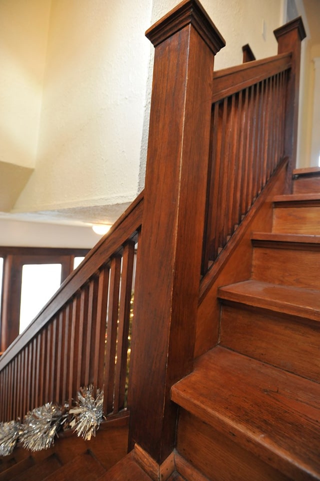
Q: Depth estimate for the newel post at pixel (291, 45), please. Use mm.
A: About 1615mm
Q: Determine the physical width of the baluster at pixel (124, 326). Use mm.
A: About 34mm
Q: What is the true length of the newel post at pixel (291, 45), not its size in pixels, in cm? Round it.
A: About 102cm
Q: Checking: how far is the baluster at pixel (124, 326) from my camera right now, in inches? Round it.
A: About 39in
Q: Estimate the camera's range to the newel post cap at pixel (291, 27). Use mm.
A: About 1620mm
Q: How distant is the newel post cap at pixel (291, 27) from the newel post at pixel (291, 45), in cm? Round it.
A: About 11cm
